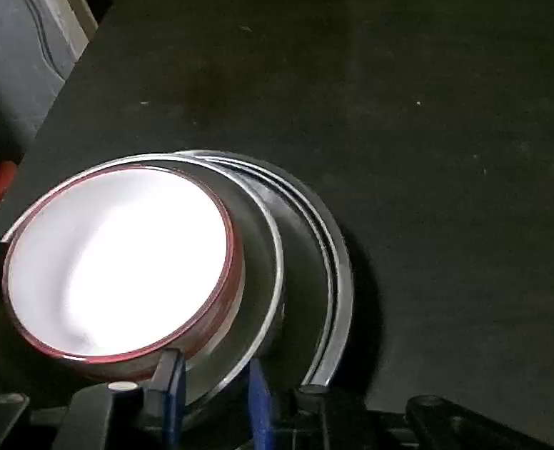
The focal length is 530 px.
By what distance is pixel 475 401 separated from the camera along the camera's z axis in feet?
0.656

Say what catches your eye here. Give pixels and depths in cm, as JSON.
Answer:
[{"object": "steel bowl", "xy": [261, 306], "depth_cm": 16.7}, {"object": "white bowl", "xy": [122, 270], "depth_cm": 17.1}, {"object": "steel plate", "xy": [340, 284], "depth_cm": 19.5}]

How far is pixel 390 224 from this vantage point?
258mm

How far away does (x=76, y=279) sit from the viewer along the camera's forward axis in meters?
0.171

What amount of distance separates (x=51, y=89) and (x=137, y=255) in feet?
3.505

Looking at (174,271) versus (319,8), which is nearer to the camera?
(174,271)

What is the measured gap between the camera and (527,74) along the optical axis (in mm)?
300

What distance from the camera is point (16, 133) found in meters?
1.200

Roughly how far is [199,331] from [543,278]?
163 mm

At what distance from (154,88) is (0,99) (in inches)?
37.70

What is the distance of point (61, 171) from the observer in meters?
0.327

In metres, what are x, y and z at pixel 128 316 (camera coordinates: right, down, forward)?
(-0.046, 0.029, 0.159)

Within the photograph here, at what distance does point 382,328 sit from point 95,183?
13.5cm

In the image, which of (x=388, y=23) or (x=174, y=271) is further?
(x=388, y=23)

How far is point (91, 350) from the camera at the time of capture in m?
0.151

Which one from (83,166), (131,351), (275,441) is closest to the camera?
(275,441)

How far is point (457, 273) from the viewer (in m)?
0.235

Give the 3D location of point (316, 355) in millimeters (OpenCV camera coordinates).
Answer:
(14, 44, 178)
